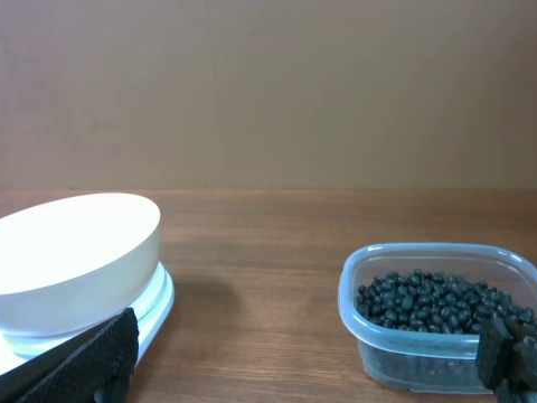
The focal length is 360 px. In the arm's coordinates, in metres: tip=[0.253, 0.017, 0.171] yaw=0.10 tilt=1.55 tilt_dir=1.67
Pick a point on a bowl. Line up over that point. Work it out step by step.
Bowl: at (57, 263)
Going straight down, the gripper lands: below the picture
Error right in the picture: about -0.272 m
Error up in the picture: about 0.235 m
Picture right, in the arm's axes = (cos(yaw), sin(yaw)) = (cos(0.10), sin(0.10)) = (0.995, 0.100)
Picture up, in the arm's axes = (-sin(yaw), cos(yaw)) = (-0.100, 0.995)
Move = error right * picture right + error up * picture up = -0.272 * (0.995, 0.100) + 0.235 * (-0.100, 0.995) = (-0.294, 0.207) m
New position = tip + move = (0.253, 0.017) + (-0.294, 0.207) = (-0.041, 0.224) m
Length of the move = sqrt((-0.294)^2 + 0.207^2) = 0.360 m
Lined up before moving (within 0.02 m)? 0.360 >= 0.02, so no
